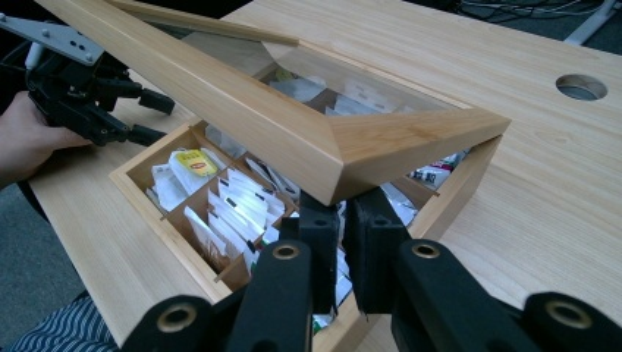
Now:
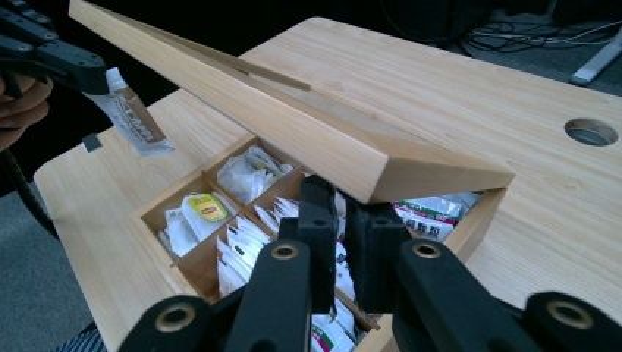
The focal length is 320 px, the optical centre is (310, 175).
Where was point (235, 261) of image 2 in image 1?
[227, 213]
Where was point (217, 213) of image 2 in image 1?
[207, 168]
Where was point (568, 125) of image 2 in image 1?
[559, 81]
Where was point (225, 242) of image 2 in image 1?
[216, 195]
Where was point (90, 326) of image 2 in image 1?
[82, 294]
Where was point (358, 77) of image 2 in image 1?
[348, 36]
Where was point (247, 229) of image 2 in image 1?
[238, 180]
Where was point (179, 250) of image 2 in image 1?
[168, 204]
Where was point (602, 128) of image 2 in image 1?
[592, 84]
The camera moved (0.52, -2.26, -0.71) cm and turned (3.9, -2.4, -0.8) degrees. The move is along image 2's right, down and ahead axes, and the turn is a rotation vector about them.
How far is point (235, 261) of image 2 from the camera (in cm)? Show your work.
Same point in image 1: (227, 213)
Lens distortion: small
With the camera's turn undone = (227, 213) rotated by (-3.9, 2.4, 0.8) degrees = (240, 234)
Disparity in y = 234 − 261 = -27 px
Pixels from centre = 234 − 175 = 59 px
Depth = (focal length × move down − pixels from centre × move ahead) / disparity = (320 × (-2.26) − 59 × (-0.71)) / (-27) = (-723.2 − (-41.89)) / (-27) = -681.31 / (-27) = 25.2 cm
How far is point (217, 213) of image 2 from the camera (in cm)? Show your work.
Same point in image 1: (207, 168)
Lens distortion: small
With the camera's turn undone = (207, 168) rotated by (-3.9, 2.4, 0.8) degrees = (221, 188)
Disparity in y = 188 − 213 = -25 px
Pixels from centre = 188 − 175 = 13 px
Depth = (focal length × move down − pixels from centre × move ahead) / disparity = (320 × (-2.26) − 13 × (-0.71)) / (-25) = (-723.2 − (-9.23)) / (-25) = -713.97 / (-25) = 28.6 cm
